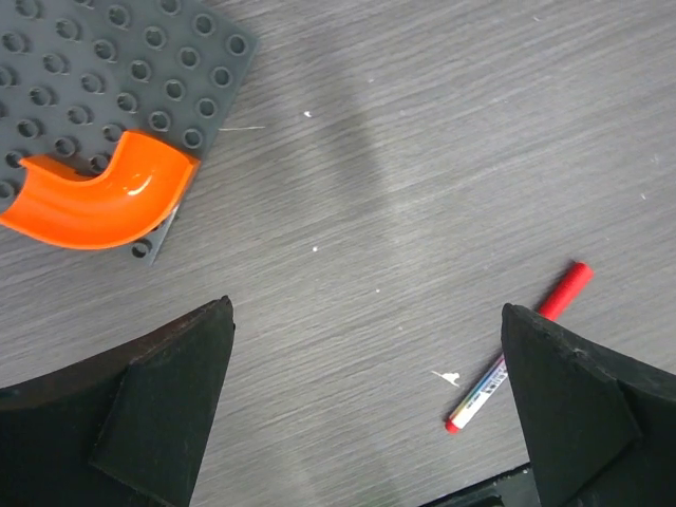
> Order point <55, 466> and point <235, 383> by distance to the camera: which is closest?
Point <55, 466> is the nearer one.
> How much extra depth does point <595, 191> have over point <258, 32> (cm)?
4 cm behind.
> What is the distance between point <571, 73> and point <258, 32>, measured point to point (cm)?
About 17 cm.
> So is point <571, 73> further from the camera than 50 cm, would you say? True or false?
false
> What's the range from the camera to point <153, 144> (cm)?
The camera is 21 cm from point <153, 144>.
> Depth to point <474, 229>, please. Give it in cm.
26 cm or so.
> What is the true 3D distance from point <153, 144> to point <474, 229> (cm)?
Straight line: 18 cm.
